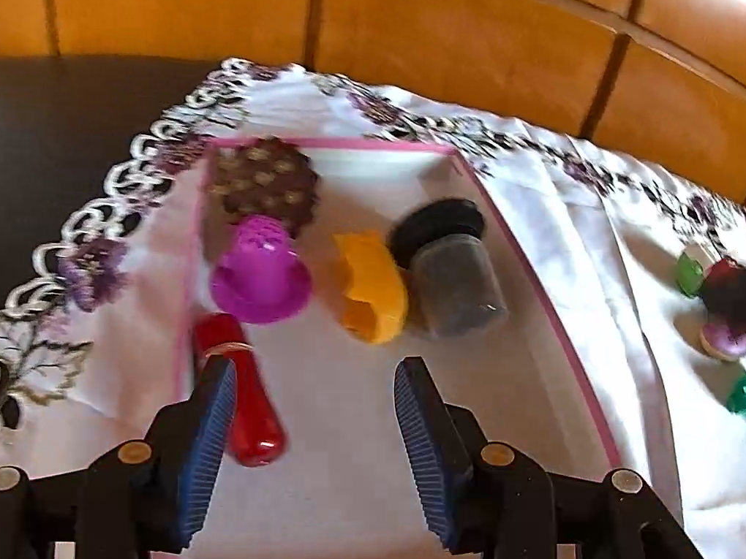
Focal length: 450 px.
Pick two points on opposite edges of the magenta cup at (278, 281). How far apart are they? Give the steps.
Actual span ~ 5.5 cm
Edges: (223, 252), (310, 298)
Span in the image = sqrt((310 - 223)**2 + (298 - 252)**2) = 98 px
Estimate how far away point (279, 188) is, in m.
0.251
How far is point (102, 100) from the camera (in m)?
0.421
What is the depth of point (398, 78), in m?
0.525
